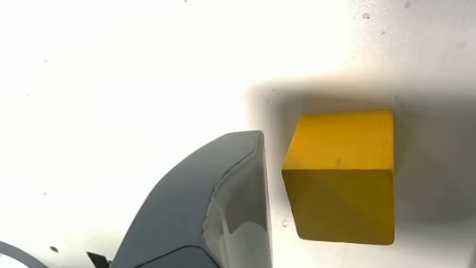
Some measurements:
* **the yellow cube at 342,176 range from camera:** 11.9 centimetres
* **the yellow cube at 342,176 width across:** 3.8 centimetres
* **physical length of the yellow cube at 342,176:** 5.5 centimetres
